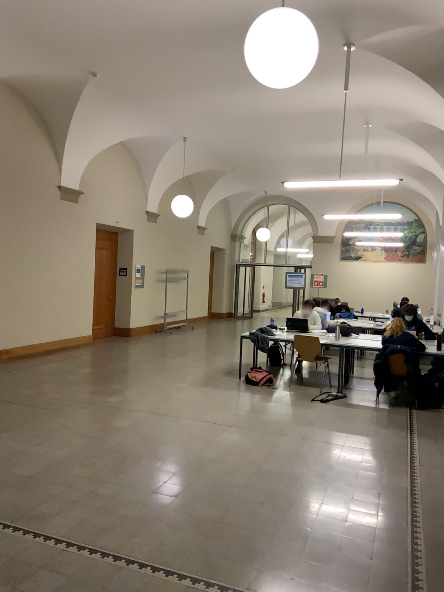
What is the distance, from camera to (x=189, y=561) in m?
2.80

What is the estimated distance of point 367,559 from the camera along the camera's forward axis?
2.93m

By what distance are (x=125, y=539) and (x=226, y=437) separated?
2.03 m

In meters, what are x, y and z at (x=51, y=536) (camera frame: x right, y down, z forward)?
(-1.03, 1.50, 2.99)

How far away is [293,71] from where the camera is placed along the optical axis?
10.6 ft

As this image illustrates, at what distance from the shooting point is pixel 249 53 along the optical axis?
10.3ft

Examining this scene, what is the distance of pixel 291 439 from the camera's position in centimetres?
493

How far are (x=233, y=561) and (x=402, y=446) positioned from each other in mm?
2646

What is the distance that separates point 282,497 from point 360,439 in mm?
1626

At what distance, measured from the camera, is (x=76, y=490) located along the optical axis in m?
3.62

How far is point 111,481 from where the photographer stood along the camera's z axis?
3807 millimetres

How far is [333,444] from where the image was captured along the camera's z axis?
4.84 metres

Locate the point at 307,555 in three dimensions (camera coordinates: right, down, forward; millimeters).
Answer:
(517, 1588, 2941)

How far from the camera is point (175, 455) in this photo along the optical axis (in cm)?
439

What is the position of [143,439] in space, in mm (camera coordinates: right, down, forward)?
(-750, 1447, 4746)
